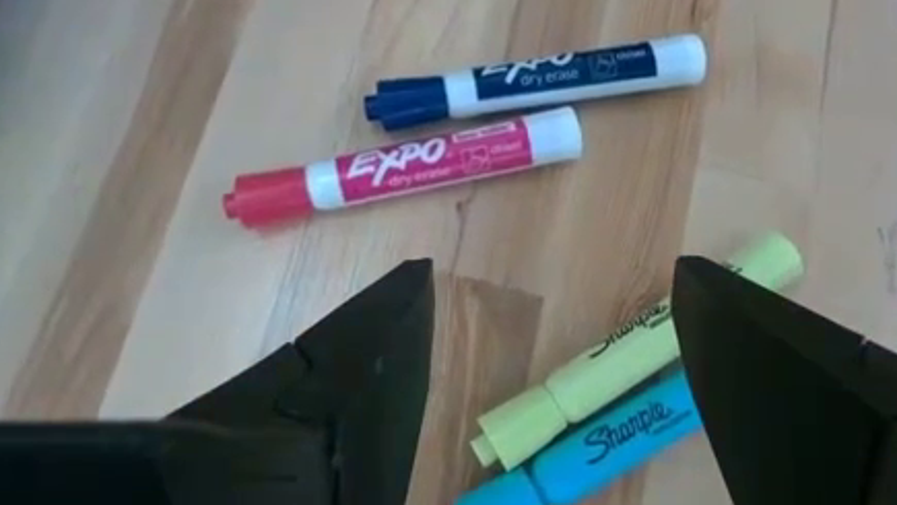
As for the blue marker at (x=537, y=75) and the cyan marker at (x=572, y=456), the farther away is the blue marker.
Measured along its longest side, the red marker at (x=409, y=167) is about 12 centimetres.
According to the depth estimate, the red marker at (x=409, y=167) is 22 centimetres from the camera.
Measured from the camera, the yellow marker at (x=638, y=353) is 21 centimetres away.
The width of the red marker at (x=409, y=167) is 2 centimetres.
